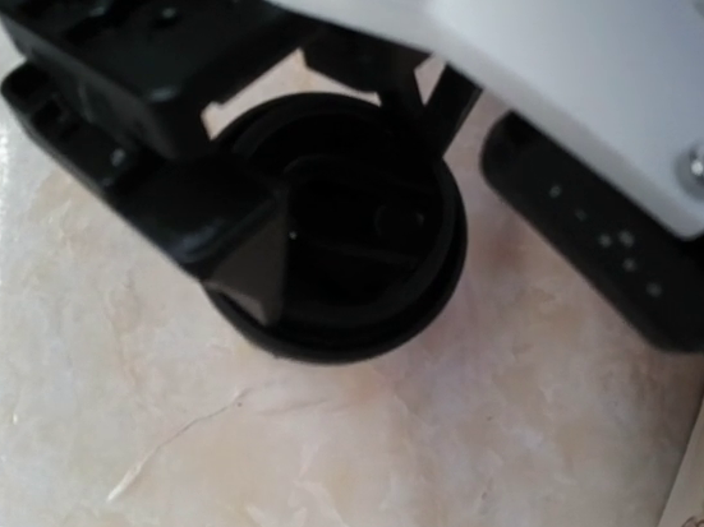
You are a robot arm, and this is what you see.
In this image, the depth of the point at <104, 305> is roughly 11.2 in.
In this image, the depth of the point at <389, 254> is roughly 7.5 in.
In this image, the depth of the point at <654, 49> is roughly 3.1 in.
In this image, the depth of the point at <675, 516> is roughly 11.7 in.
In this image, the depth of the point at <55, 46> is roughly 3.9 in.
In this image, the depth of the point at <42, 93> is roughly 4.9 in.
